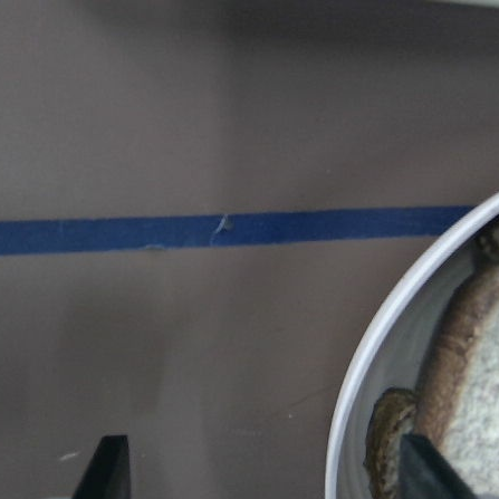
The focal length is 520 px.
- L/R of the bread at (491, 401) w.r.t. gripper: Right
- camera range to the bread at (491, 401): 16.0cm
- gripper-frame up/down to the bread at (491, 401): 1.7cm up
